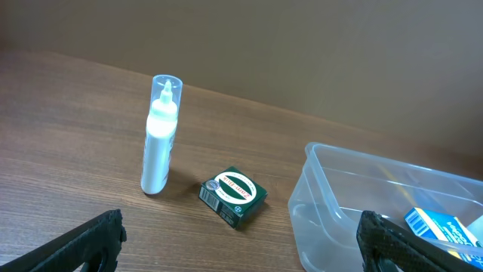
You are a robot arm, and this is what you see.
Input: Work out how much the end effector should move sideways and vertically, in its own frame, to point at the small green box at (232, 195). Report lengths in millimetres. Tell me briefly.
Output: It's 12 millimetres to the left and 122 millimetres down.
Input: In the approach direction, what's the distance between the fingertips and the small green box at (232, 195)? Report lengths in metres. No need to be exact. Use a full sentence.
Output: For the fingertips to be even with the small green box at (232, 195), the arm must advance 0.16 metres.
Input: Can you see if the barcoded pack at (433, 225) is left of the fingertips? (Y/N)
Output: N.
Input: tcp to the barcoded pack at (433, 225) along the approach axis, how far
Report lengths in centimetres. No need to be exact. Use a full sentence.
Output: The forward offset of the barcoded pack at (433, 225) from the gripper's fingertips along the gripper's pointing direction is 18 centimetres.
